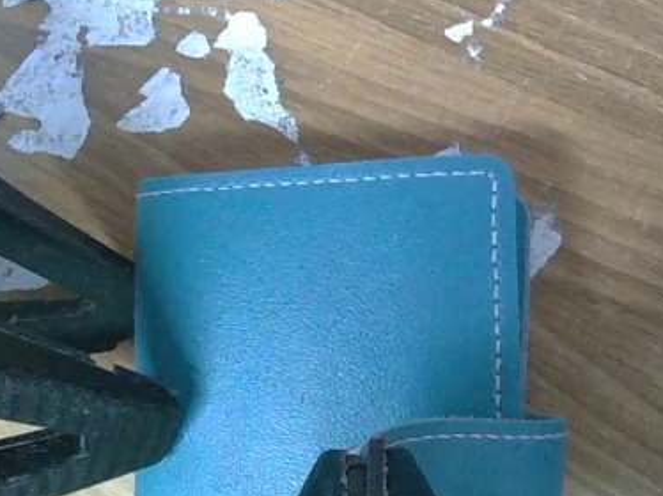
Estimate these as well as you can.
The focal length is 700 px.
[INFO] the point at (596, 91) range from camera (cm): 13
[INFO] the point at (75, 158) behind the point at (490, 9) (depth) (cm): 3
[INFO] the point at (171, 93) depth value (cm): 16
